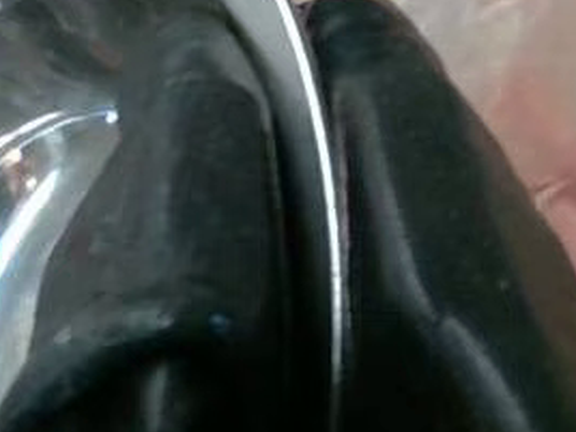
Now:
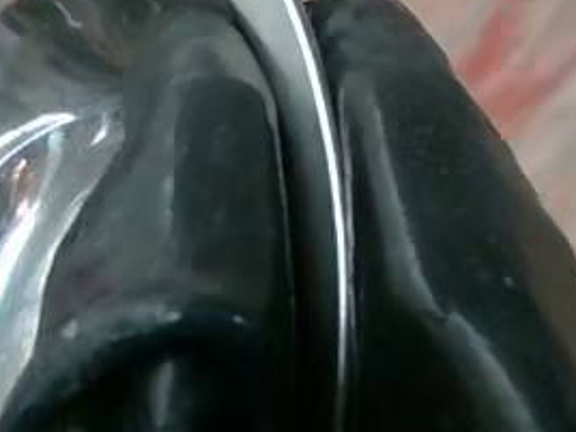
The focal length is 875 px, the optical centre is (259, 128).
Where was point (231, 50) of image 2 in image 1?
moved
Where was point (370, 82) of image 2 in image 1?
on the gripper
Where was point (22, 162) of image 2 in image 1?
moved
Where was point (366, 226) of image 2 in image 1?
on the gripper
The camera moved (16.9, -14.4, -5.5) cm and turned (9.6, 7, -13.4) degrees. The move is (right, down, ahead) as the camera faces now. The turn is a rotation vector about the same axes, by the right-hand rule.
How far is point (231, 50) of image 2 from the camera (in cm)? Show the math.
In image 1: it moved, so can't triangulate
Depth: about 7.5 cm
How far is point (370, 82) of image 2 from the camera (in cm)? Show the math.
In image 1: it moves with the camera, so can't triangulate
Depth: about 7.0 cm
